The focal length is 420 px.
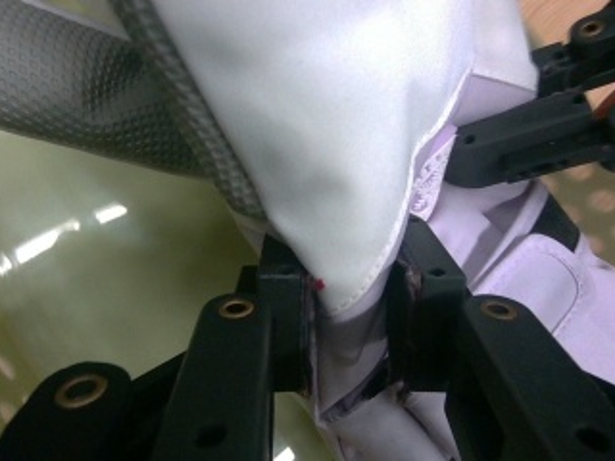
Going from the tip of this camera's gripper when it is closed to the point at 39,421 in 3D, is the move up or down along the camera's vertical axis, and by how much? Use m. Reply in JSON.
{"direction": "down", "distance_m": 0.017}

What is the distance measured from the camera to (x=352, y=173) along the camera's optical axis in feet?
0.24

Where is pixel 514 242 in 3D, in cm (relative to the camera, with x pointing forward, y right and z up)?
(10.9, 5.4, -0.3)

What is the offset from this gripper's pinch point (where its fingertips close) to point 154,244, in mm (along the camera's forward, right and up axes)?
(65, -74, 1)

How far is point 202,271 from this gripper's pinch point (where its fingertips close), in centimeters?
8.8

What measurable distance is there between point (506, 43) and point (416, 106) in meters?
0.04

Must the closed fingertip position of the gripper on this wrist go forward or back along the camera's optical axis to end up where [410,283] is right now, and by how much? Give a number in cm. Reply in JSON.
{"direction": "back", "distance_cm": 3.7}

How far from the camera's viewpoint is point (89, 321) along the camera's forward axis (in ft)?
0.54

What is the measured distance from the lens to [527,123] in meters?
0.09

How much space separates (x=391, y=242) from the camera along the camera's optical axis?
0.260ft

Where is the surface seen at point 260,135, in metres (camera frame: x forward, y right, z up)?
(0.070, -0.008, 0.016)

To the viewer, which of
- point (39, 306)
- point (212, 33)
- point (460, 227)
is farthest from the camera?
point (39, 306)

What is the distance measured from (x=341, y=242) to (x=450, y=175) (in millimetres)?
48

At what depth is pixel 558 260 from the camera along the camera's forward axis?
0.341ft

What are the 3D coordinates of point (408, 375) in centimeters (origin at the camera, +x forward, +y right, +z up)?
(8.0, 1.9, -2.8)

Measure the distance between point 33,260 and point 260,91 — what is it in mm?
142

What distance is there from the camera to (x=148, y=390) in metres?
0.06

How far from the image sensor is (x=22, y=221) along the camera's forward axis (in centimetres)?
16.3

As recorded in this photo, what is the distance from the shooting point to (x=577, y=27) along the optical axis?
123 mm

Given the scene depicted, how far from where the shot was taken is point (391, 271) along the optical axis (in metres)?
0.08

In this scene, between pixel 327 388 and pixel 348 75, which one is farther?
pixel 327 388

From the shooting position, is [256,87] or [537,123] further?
[537,123]

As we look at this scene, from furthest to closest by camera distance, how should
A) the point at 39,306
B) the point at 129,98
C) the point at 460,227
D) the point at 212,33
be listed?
1. the point at 39,306
2. the point at 460,227
3. the point at 129,98
4. the point at 212,33

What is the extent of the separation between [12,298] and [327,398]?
13.3 centimetres

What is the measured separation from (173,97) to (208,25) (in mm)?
14

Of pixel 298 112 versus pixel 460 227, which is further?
pixel 460 227

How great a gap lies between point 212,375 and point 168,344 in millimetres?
125
